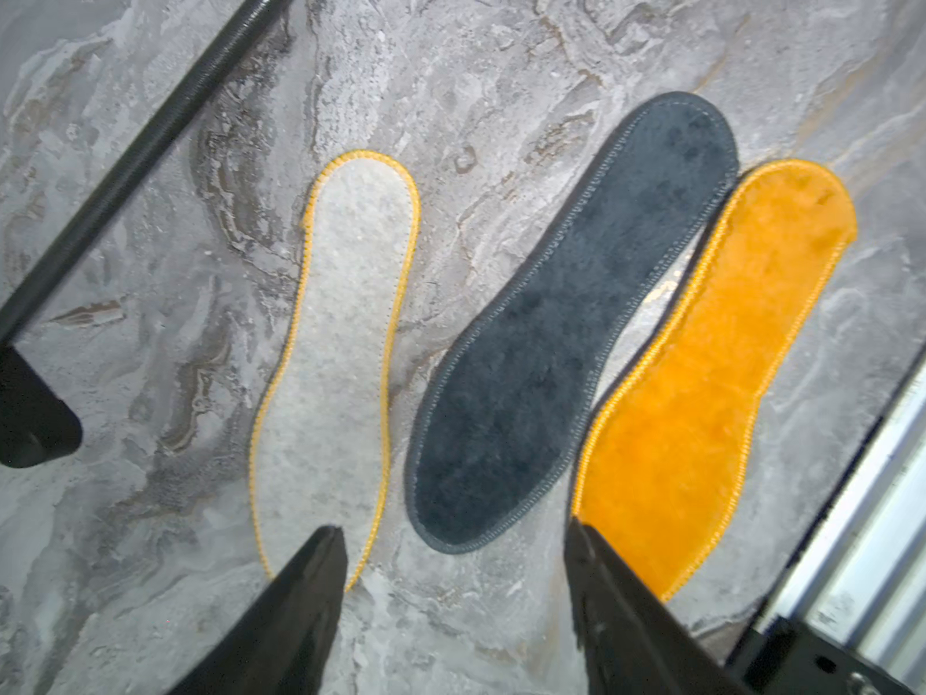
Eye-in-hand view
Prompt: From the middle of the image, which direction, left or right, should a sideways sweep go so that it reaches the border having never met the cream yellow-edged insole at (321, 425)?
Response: right

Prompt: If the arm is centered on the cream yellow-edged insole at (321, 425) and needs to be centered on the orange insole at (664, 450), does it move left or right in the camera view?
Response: right

